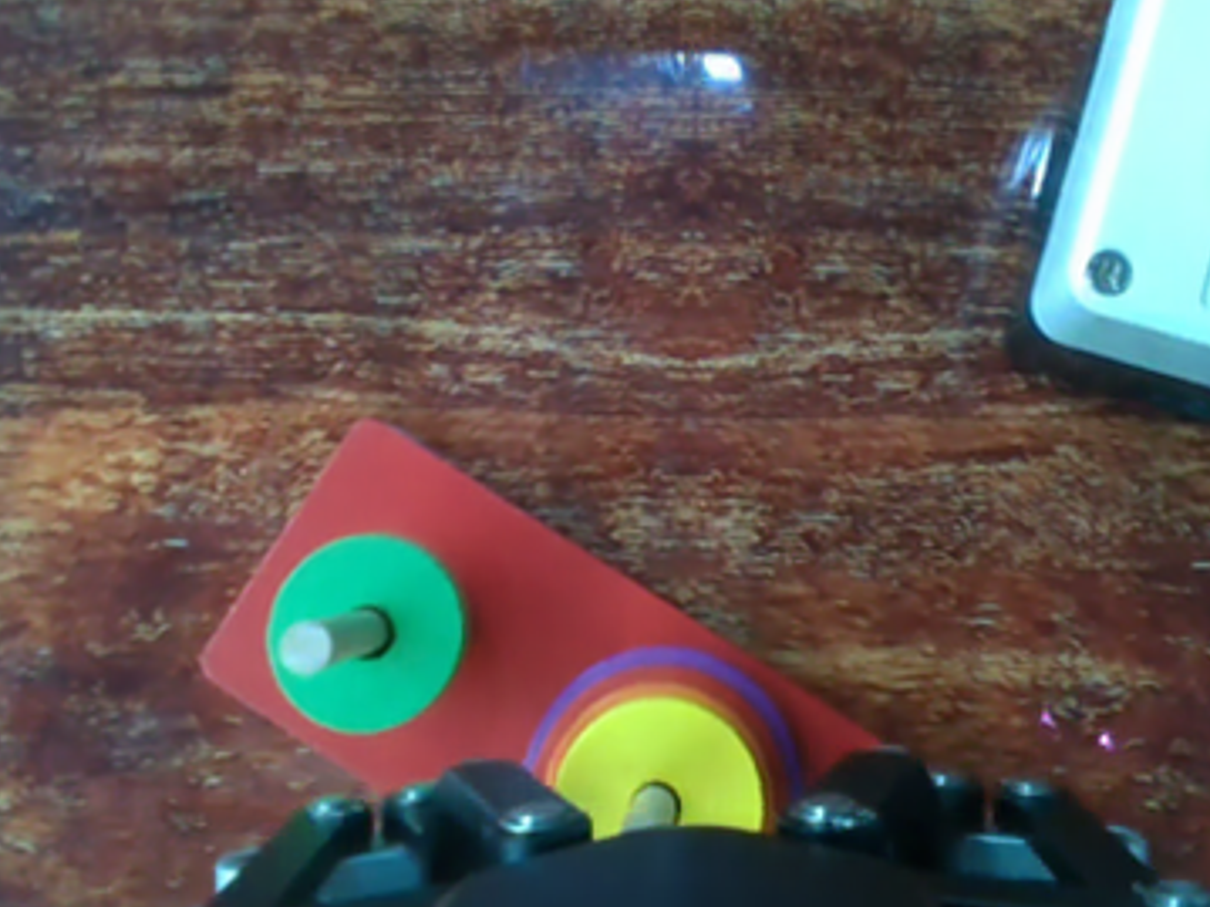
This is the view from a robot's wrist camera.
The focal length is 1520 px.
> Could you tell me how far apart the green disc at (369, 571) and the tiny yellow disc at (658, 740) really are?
5.8cm.
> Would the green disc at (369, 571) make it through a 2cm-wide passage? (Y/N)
N.
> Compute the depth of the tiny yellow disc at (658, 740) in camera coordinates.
26.1cm.
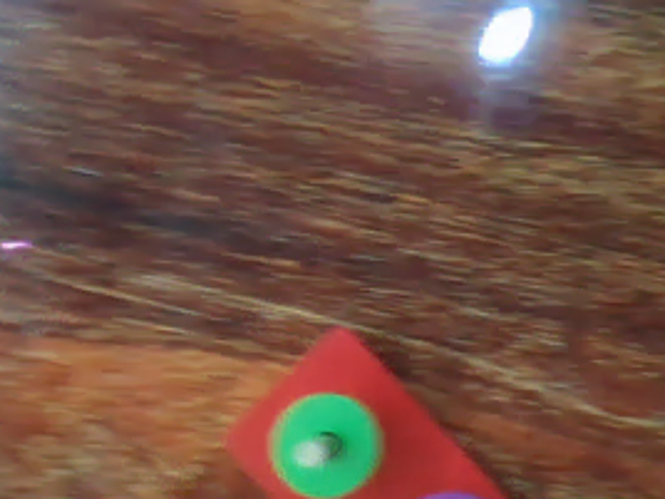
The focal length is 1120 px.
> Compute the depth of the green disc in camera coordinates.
35.2cm.
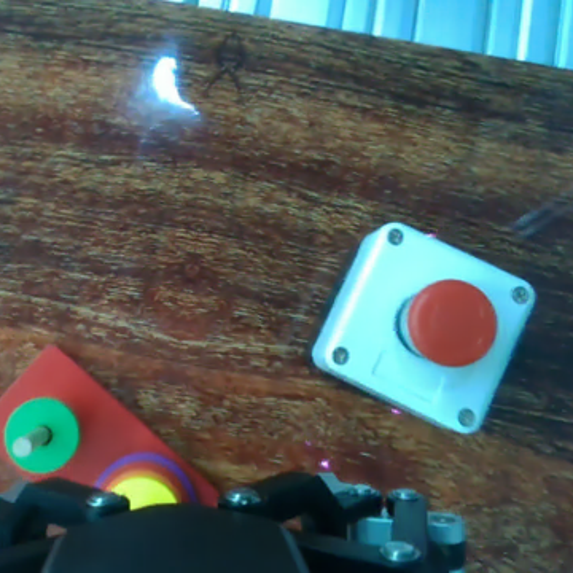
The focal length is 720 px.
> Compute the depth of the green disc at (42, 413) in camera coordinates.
32.7cm.
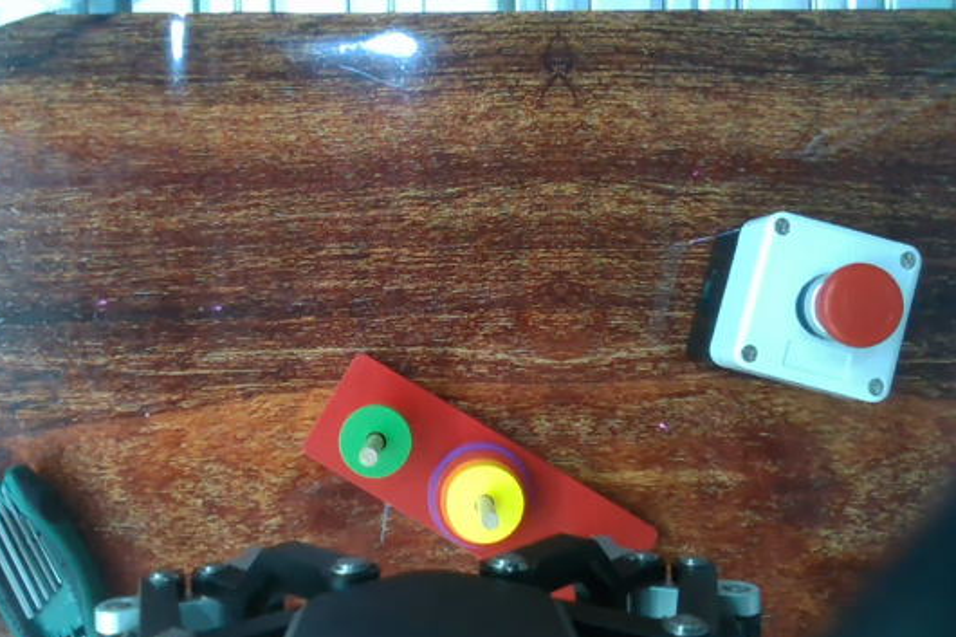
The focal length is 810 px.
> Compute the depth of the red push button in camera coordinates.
32.5cm.
